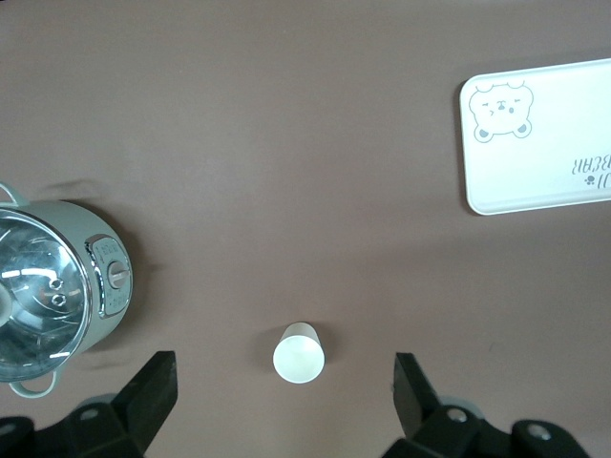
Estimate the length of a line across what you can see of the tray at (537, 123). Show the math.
Real size ~ 22.1 cm
Opposite edges: (531, 69), (548, 206)
Size in the image = sqrt((548 - 531)**2 + (206 - 69)**2) = 138 px
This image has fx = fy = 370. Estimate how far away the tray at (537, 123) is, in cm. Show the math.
Depth = focal length * real size / size in the image = 370 * 22.1 / 138 = 59.3 cm
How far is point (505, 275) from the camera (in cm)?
62.3
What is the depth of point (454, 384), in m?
0.646
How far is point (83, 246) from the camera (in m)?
0.503
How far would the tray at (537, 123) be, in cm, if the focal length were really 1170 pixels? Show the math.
Depth = focal length * real size / size in the image = 1170 * 22.1 / 138 = 187.4 cm
